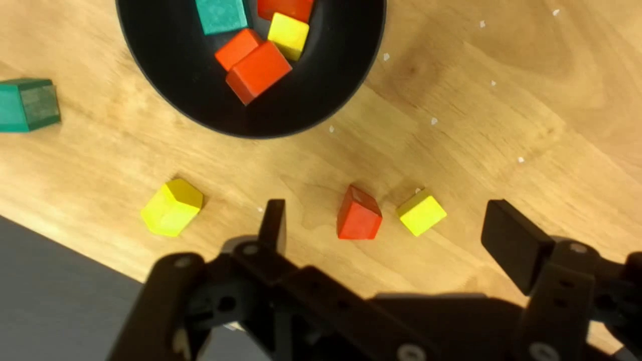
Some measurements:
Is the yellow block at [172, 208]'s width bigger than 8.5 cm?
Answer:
No.
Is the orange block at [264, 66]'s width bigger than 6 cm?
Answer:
No.
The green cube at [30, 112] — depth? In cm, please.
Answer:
Roughly 28.7 cm.
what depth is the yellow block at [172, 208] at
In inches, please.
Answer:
Roughly 12.5 in.
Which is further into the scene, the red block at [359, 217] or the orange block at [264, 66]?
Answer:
The red block is the farther one.
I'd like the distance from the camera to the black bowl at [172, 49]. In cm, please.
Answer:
Somewhere near 27.8 cm.
